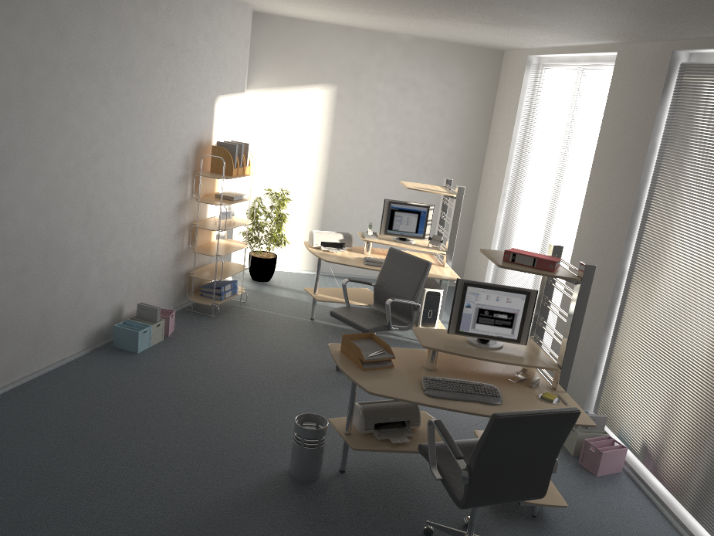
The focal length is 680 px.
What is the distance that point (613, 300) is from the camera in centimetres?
535

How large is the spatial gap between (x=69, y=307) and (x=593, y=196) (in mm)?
4350

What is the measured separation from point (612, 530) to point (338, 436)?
1879mm

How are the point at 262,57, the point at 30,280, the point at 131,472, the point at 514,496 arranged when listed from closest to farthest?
1. the point at 514,496
2. the point at 131,472
3. the point at 30,280
4. the point at 262,57

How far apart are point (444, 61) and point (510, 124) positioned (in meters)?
1.15

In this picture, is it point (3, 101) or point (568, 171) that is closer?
point (3, 101)

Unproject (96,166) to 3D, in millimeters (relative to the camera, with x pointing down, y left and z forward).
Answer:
(-778, 2002, 5300)

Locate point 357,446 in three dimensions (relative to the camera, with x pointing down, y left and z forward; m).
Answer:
(1.10, 0.00, 4.20)

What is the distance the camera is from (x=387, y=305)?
548cm

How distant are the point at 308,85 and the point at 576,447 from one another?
202 inches

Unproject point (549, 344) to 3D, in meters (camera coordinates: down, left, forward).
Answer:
(0.73, -1.84, 6.50)

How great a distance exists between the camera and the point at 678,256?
4665mm

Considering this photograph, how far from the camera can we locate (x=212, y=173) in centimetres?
662

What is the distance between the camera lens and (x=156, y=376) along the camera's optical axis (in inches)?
212

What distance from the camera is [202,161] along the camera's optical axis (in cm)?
673

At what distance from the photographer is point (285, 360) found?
19.7 feet

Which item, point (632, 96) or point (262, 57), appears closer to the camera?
point (632, 96)

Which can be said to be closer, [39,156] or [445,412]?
[39,156]

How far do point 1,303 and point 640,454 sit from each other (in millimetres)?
4592

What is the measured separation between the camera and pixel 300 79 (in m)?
8.04

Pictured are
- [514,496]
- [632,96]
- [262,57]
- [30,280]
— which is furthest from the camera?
[262,57]

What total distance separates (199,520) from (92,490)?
0.67 metres

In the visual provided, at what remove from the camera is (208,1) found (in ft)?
20.6
